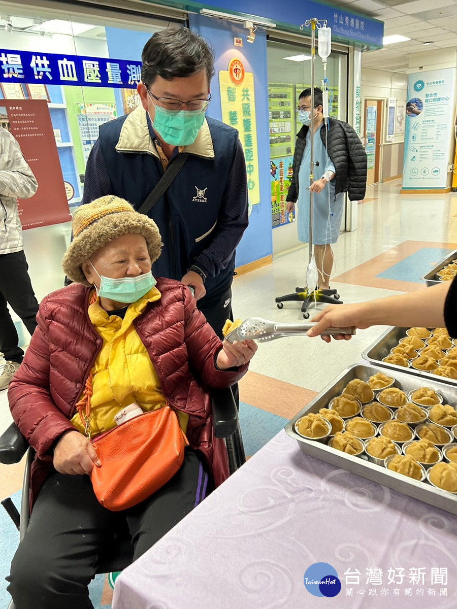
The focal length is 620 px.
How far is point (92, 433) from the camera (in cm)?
142.4
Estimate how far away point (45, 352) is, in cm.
148.0
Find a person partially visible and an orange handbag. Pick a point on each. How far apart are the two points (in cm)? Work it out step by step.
Person partially visible: at (199, 180), depth: about 170.1 cm
Orange handbag: at (134, 455), depth: about 131.5 cm
Difference in the image plane: about 67.2 cm
Depth difference = 170.1 - 131.5 = 38.6 cm
Total distance = sqrt(difference in the image plane^2 + depth difference^2) = sqrt(67.2^2 + 38.6^2) = 77.5 cm
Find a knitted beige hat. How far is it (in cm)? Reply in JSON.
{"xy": [104, 231], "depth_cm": 141.6}
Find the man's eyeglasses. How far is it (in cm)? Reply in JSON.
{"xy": [180, 103], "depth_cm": 156.9}
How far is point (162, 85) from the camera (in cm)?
153.9
